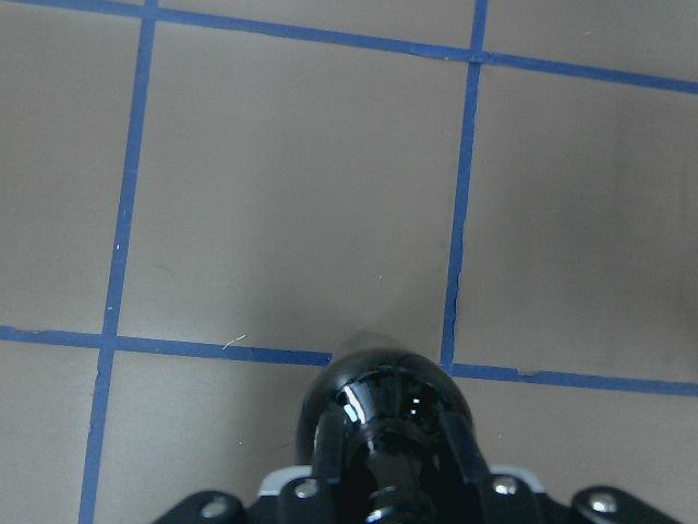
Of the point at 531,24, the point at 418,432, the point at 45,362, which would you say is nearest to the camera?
the point at 418,432

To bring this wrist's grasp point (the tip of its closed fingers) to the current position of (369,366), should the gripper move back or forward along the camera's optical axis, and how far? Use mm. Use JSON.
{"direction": "forward", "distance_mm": 44}

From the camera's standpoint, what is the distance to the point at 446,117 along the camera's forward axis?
38.4cm

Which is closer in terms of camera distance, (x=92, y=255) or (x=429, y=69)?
(x=92, y=255)

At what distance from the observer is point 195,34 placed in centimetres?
37.1

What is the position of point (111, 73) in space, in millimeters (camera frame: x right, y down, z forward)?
(-175, -135, 364)

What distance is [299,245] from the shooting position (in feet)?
1.211

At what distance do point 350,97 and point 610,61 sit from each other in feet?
0.685

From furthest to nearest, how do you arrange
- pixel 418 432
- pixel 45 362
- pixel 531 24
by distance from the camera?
pixel 531 24
pixel 45 362
pixel 418 432

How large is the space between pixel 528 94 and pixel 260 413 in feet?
1.028

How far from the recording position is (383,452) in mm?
154

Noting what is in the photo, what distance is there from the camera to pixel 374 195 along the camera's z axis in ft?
1.233

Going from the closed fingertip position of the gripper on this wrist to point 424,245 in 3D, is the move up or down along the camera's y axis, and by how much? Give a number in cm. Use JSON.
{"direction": "up", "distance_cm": 7.0}

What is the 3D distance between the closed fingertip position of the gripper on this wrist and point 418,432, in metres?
0.014

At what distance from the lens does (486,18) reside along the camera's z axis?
0.391 meters

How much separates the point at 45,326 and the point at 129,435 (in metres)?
0.095

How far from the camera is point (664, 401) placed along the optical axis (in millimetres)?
387

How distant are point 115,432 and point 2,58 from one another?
0.278 m

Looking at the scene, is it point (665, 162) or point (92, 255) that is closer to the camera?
point (92, 255)

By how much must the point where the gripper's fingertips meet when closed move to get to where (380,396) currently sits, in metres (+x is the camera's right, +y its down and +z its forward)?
(-0.002, -0.007, 0.029)

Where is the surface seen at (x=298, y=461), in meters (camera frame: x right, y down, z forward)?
(-0.023, 0.082, 0.208)

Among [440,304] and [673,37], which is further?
[673,37]

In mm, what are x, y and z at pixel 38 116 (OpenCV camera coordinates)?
(-224, -103, 358)

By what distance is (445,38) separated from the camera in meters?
0.387

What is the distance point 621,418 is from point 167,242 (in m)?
0.363

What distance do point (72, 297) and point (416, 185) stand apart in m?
0.259

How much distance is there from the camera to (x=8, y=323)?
0.349 meters
